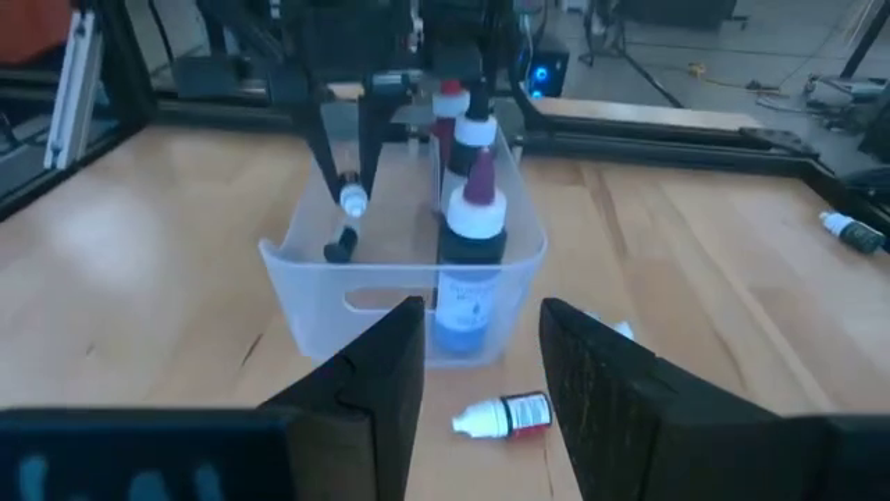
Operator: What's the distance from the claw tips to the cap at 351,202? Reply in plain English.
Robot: Measured from the fingertips, the cap at 351,202 is 211 millimetres away.
